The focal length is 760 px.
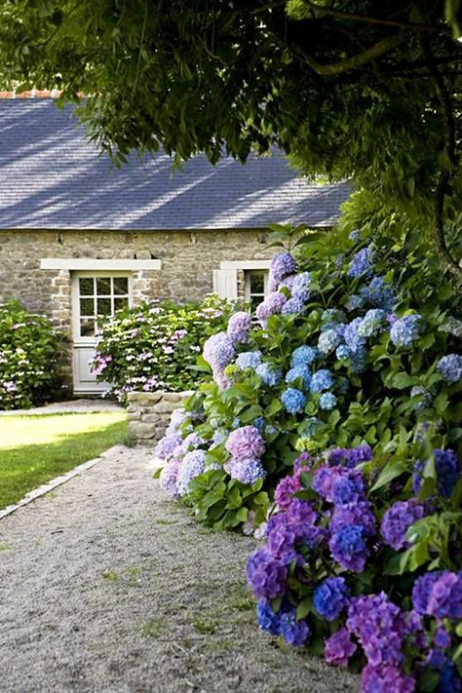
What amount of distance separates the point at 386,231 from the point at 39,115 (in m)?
12.5

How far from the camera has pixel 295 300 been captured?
12.6ft

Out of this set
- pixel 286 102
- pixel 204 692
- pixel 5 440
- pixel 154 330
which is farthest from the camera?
pixel 154 330

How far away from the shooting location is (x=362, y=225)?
433 centimetres

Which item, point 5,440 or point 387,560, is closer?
point 387,560

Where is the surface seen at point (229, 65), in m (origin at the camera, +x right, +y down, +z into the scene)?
(-0.01, -0.99, 2.67)

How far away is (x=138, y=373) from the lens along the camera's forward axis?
37.9 ft

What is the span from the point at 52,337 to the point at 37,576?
930 centimetres

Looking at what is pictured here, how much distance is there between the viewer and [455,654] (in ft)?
6.00

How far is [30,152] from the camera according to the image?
14.0 m

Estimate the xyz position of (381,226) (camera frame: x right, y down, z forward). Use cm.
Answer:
(75, -60, 377)

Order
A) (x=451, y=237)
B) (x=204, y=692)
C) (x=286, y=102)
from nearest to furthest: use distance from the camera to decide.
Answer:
1. (x=204, y=692)
2. (x=286, y=102)
3. (x=451, y=237)

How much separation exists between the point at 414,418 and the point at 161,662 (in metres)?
1.41

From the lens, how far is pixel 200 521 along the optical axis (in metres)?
4.10

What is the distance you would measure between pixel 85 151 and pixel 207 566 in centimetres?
1209

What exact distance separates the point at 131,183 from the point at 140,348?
11.9 feet

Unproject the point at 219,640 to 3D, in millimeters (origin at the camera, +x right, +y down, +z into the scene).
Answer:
(-37, 972, 2498)

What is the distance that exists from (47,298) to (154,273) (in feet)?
6.06

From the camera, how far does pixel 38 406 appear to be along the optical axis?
12055 mm

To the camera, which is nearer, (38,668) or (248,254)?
(38,668)

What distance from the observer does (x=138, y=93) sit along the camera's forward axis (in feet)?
9.90

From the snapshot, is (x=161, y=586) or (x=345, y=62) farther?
(x=161, y=586)

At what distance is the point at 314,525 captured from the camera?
238cm
